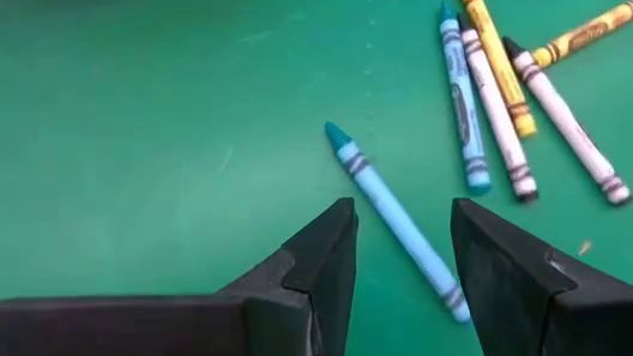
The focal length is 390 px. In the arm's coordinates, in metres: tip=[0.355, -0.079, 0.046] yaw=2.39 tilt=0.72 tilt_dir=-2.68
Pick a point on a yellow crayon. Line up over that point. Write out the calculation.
Yellow crayon: at (523, 120)
Where the gripper would land: (362, 233)
Offset right in the image: about 0.066 m
Offset up in the image: about 0.048 m
Image right, in the arm's axes = (cos(yaw), sin(yaw)) = (cos(2.39), sin(2.39)) = (-0.731, 0.683)
Image up, in the arm's axes = (-sin(yaw), cos(yaw)) = (-0.683, -0.731)
Move = offset right * image right + offset up * image up = 0.066 * (-0.731, 0.683) + 0.048 * (-0.683, -0.731) = (-0.081, 0.010) m
Goal = tip + move = (0.355, -0.079) + (-0.081, 0.010) = (0.274, -0.069) m
Distance to move = sqrt((-0.081)^2 + 0.010^2) = 0.082 m
Lined up already (within 0.02 m)? 0.082 >= 0.02, so no
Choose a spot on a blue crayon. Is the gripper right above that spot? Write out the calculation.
Blue crayon: at (477, 175)
Where the gripper would land: (362, 233)
Offset right in the image: about 0.044 m
Offset up in the image: about 0.023 m
Image right, in the arm's axes = (cos(yaw), sin(yaw)) = (cos(2.39), sin(2.39)) = (-0.731, 0.683)
Image up, in the arm's axes = (-sin(yaw), cos(yaw)) = (-0.683, -0.731)
Move = offset right * image right + offset up * image up = 0.044 * (-0.731, 0.683) + 0.023 * (-0.683, -0.731) = (-0.048, 0.013) m
Goal = tip + move = (0.355, -0.079) + (-0.048, 0.013) = (0.307, -0.066) m
Distance to move = sqrt((-0.048)^2 + 0.013^2) = 0.050 m
Lined up (within 0.02 m)? 0.050 >= 0.02, so no
